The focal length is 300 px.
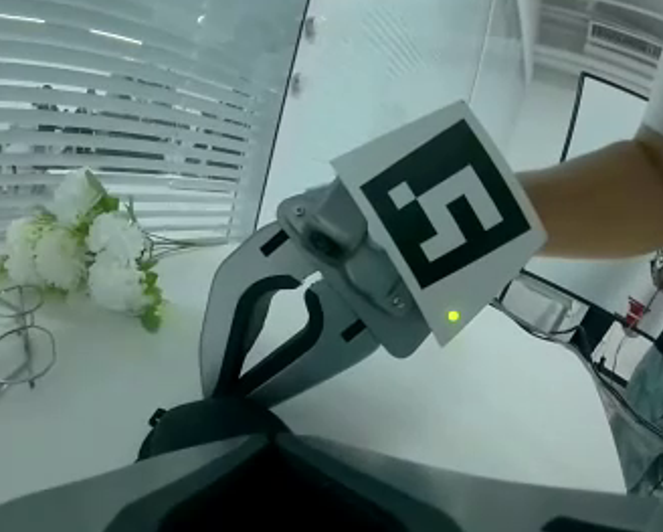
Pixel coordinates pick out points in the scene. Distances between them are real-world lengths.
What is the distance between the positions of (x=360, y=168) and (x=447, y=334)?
0.222 ft

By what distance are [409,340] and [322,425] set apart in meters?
0.101

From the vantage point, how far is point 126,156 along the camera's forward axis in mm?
302

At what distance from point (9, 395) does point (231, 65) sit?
44.1cm

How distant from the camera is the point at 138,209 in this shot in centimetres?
34.3

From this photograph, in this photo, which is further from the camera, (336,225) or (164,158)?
(164,158)

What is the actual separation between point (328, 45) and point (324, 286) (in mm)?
523

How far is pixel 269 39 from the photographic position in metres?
0.394

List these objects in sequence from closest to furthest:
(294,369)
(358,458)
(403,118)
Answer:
(358,458), (294,369), (403,118)

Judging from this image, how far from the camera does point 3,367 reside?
12.2cm

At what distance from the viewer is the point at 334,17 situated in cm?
46.5

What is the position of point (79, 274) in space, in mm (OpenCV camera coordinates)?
(-204, 3, 197)

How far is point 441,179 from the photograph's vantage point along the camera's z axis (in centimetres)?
10.5

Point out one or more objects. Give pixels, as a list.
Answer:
- case (201, 431)

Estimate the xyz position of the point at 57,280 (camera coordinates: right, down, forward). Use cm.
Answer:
(-22.5, 0.7, 19.1)

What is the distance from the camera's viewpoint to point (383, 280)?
12.5 cm

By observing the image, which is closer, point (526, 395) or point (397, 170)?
point (397, 170)

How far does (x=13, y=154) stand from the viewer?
19.4 cm
